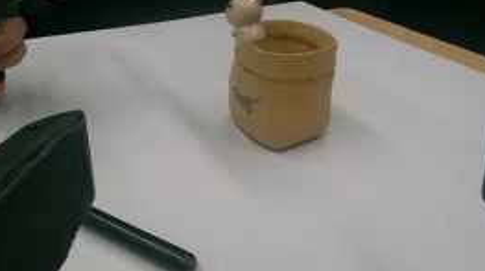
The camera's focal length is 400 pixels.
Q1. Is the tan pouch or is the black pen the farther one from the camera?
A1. The tan pouch.

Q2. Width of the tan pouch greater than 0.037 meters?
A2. Yes.

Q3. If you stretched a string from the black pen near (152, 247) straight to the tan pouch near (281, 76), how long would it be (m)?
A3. Roughly 0.132 meters.

